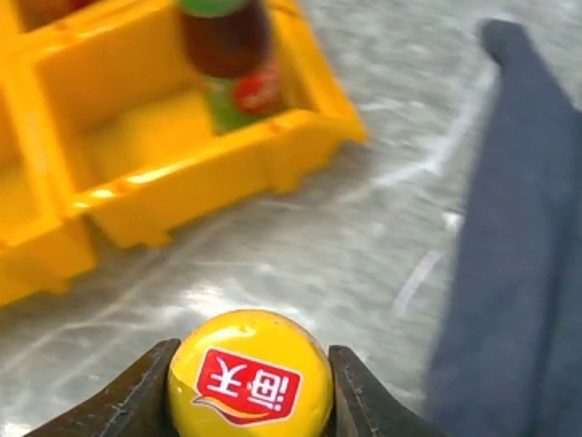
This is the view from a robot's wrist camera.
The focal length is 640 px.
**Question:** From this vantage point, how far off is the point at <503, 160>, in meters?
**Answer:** 0.390m.

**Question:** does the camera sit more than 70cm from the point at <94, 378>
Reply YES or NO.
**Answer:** NO.

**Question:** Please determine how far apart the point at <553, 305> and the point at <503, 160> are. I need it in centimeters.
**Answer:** 9.2cm.

